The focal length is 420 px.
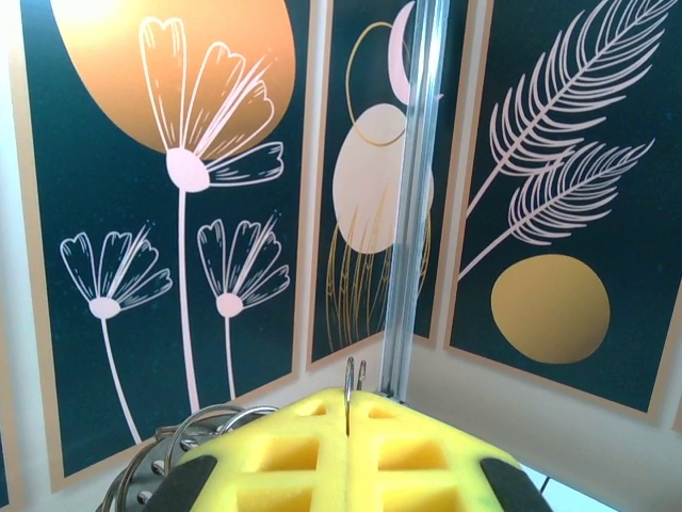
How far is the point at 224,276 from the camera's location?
0.509 m

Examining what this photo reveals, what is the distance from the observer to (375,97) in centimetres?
66.4

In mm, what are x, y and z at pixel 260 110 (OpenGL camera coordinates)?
(-93, 176, -502)

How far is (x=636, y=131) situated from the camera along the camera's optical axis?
566 millimetres

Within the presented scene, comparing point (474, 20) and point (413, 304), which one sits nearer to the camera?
point (474, 20)

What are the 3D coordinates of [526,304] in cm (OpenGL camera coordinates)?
(31.0, -7.6, -69.1)

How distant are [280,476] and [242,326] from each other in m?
0.503

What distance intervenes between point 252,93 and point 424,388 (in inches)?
24.84

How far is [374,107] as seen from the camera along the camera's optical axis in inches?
26.26

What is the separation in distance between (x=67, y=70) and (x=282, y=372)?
0.451 m

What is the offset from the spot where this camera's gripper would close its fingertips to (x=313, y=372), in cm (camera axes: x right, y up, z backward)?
(-4.2, -15.1, -58.9)

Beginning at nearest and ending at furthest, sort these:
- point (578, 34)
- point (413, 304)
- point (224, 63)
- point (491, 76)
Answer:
point (224, 63)
point (578, 34)
point (491, 76)
point (413, 304)

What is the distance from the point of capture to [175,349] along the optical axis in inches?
18.74

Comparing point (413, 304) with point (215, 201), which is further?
point (413, 304)

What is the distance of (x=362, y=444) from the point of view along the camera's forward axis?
0.068m

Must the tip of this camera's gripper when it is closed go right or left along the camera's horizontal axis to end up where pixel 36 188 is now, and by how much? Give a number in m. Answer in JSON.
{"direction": "left", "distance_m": 0.251}

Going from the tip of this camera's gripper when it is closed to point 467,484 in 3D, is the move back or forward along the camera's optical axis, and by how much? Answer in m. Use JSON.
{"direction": "back", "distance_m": 0.035}

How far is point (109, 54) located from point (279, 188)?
9.39 inches

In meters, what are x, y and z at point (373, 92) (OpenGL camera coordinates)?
(0.054, 0.260, -0.660)

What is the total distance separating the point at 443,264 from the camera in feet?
2.547

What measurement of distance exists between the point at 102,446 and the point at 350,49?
0.581 m

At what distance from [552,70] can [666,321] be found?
0.391 metres

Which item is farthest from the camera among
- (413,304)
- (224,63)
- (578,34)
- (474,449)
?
(413,304)

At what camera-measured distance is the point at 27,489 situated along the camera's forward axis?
0.383 m

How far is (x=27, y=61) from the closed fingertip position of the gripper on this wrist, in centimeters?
38.3

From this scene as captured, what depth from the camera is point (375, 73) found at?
0.652m

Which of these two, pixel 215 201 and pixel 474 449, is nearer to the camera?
pixel 474 449
